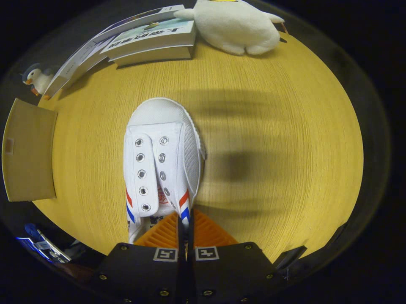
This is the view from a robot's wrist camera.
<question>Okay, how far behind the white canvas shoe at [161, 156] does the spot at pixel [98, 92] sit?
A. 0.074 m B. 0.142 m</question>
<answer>A</answer>
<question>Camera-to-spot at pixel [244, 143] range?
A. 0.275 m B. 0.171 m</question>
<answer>B</answer>
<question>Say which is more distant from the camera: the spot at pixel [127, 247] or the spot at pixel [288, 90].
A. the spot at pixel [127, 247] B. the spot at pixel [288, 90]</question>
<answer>B</answer>
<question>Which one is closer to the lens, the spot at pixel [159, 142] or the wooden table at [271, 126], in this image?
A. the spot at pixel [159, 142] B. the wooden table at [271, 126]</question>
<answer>A</answer>
